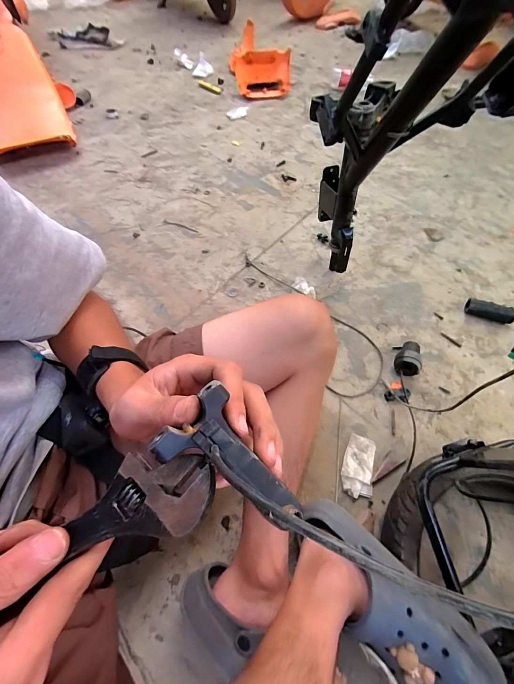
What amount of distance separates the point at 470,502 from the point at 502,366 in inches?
11.70

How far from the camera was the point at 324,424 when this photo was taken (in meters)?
0.596

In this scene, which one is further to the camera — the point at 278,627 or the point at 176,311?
the point at 176,311

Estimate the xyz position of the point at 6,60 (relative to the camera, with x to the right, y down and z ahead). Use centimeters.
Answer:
(-84.5, -95.4, 103.8)

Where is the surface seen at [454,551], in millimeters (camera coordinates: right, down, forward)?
(320, 339, 497)

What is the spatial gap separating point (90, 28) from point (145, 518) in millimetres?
2316

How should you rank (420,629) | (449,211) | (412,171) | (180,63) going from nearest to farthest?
1. (420,629)
2. (449,211)
3. (412,171)
4. (180,63)

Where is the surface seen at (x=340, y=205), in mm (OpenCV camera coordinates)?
(182, -297, 660)

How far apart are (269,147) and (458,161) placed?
2.197ft

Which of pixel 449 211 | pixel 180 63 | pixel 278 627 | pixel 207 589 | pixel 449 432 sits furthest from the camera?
pixel 180 63

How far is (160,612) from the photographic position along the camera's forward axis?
18.11 inches

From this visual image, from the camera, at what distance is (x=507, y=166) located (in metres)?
1.061

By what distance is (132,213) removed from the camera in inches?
36.20

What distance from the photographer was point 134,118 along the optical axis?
3.796ft

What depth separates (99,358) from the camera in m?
0.284

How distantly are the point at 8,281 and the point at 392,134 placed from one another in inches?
20.79

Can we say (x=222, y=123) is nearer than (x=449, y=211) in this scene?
No

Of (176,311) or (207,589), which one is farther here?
(176,311)

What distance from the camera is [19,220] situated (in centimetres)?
24.8

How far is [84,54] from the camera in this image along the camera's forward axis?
139.6cm

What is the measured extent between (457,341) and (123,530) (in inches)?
29.54

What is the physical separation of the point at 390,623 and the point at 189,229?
0.908 meters

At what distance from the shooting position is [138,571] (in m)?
0.488
